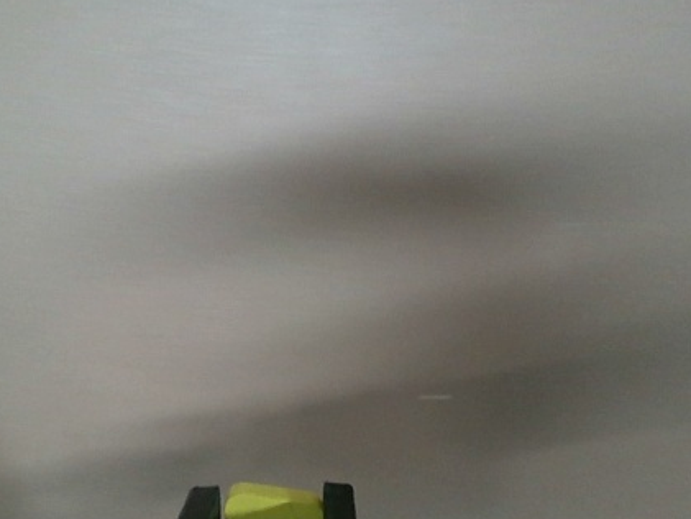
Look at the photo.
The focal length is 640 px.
I'd like the distance from the camera to the point at (84,135). Answer in a sentence. The depth of the point at (84,135) is 18.4 centimeters.
How far back from the lens is the point at (545,372)? Answer in a sentence. From the viewpoint of this photo, the point at (545,372) is 20.0 centimeters away.
Depth of the point at (489,483) from the viewer? Answer in a sentence. The distance between the lens and the point at (489,483) is 21.0 centimeters.
i need the depth for the point at (79,107)
Answer in a sentence. The point at (79,107) has a depth from the camera of 18.2 centimeters.
Kindly provide the distance between the point at (263,135) and the point at (545,372). Answer in a sentence. The estimated distance from the point at (545,372) to the point at (263,135) is 11.3 centimeters.
Not the pixel distance, the real one: how far is the point at (489,483) from the point at (84,135)? Answer in a sentence. The distance of the point at (489,483) from the point at (84,135) is about 16.8 centimeters.
What depth does the camera see the point at (263,135) at? Answer in a sentence. From the viewpoint of this photo, the point at (263,135) is 18.4 centimeters away.
Looking at this photo, what's the depth of the point at (343,411)? Answer in a sentence. In this image, the depth of the point at (343,411) is roughly 20.4 centimeters.
